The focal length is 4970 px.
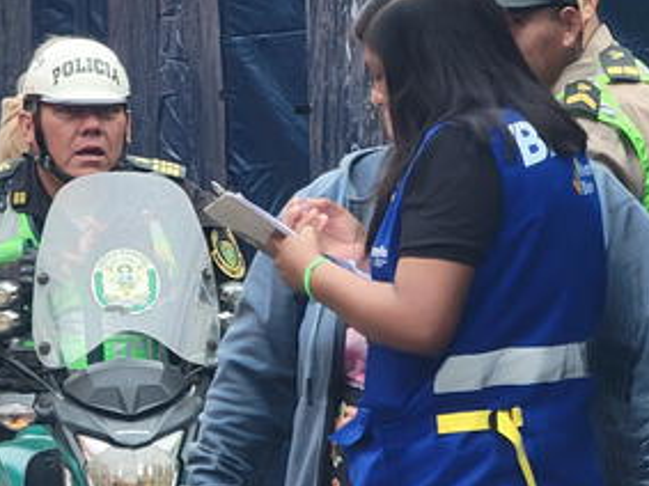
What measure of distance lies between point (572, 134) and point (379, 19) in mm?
314

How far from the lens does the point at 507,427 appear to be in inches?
261

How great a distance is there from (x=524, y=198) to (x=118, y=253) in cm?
317

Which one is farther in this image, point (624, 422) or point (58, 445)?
point (58, 445)

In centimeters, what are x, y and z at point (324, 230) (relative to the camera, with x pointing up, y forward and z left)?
(2, 718, 0)

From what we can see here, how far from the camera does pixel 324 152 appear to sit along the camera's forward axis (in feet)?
52.5

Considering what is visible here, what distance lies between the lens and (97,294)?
9.71m

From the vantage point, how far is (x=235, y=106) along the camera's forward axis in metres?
17.6

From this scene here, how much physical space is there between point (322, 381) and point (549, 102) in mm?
649

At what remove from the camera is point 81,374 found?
9.46 m

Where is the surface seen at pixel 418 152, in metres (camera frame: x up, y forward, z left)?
(0.12, 6.73, -0.13)

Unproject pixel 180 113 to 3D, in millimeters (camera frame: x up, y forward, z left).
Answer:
(531, 20385, 592)

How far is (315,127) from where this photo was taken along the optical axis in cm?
1639

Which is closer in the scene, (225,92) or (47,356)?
(47,356)

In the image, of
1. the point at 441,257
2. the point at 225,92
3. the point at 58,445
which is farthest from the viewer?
the point at 225,92

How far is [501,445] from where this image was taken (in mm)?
6611

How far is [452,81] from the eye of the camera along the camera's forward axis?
6799 millimetres

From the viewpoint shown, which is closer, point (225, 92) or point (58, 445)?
point (58, 445)

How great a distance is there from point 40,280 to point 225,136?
7997 mm

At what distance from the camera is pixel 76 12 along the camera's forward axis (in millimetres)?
25780

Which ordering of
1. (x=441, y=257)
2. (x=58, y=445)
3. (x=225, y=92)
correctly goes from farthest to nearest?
1. (x=225, y=92)
2. (x=58, y=445)
3. (x=441, y=257)

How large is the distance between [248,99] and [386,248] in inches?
425

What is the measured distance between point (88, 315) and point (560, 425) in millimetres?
3074
